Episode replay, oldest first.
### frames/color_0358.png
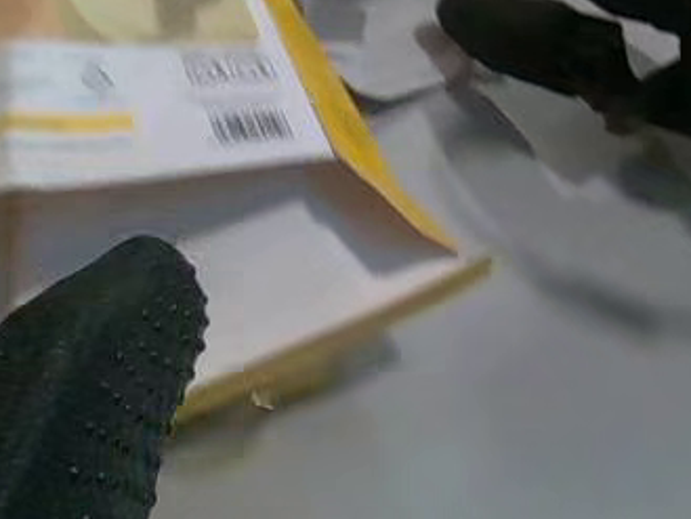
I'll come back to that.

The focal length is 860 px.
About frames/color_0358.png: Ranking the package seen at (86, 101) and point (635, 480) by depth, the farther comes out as point (635, 480).
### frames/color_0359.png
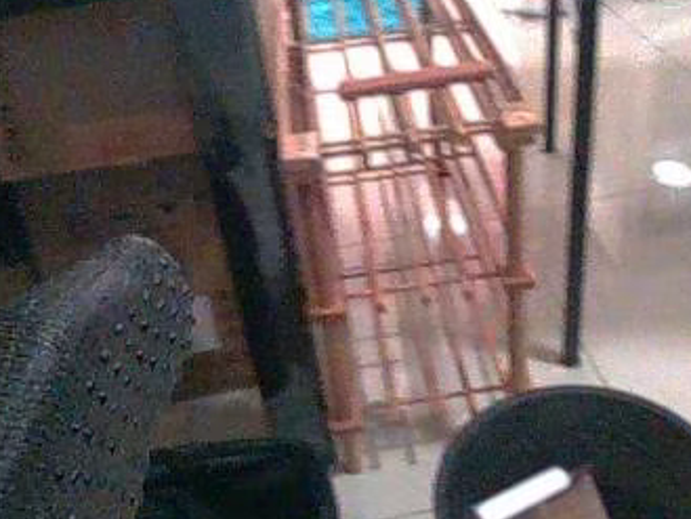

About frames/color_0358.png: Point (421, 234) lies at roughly 18 cm from the camera.
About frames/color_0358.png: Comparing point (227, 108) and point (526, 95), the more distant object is point (526, 95).
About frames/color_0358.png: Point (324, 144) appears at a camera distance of 17 cm.
